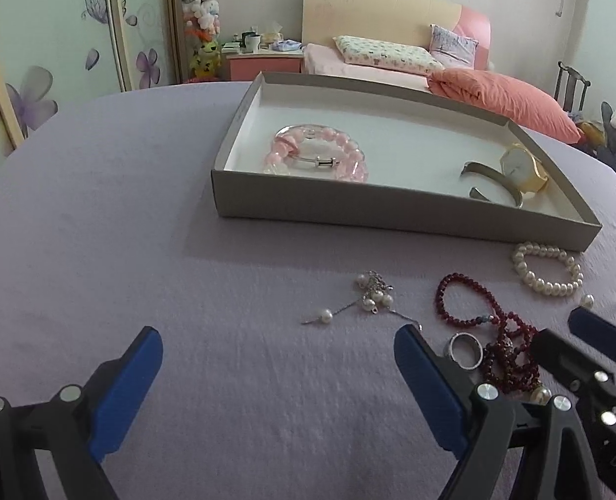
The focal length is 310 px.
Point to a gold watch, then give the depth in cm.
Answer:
(523,168), 22.6 cm

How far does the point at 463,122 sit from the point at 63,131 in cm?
50.6

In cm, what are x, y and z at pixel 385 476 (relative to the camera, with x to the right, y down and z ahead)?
(3.4, 9.2, 9.6)

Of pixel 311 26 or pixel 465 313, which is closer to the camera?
pixel 465 313

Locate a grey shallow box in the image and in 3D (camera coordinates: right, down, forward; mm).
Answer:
(380, 210), at (43, -23, 175)

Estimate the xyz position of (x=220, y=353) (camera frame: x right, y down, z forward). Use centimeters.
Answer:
(-3.8, 4.7, 12.7)

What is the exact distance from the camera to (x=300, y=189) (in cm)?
16.5

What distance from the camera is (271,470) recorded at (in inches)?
3.76

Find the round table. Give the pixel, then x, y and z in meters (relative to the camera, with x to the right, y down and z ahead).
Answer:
[83, 233], at (-0.151, -0.011, 0.165)

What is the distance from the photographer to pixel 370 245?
0.18 meters

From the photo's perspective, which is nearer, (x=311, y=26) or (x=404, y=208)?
(x=404, y=208)

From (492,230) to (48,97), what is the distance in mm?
1131

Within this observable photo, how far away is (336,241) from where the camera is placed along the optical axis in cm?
17.9

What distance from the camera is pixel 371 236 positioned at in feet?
0.61

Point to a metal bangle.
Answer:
(496, 183)

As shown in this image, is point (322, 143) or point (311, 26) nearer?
point (322, 143)

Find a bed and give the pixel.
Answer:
[380,60]

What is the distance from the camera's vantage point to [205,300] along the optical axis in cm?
14.4

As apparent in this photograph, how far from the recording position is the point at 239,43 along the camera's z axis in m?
1.61

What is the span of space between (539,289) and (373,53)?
69.24 inches

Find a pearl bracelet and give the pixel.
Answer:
(548, 272)

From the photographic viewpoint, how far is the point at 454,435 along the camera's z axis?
0.212 ft

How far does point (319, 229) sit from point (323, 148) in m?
0.08
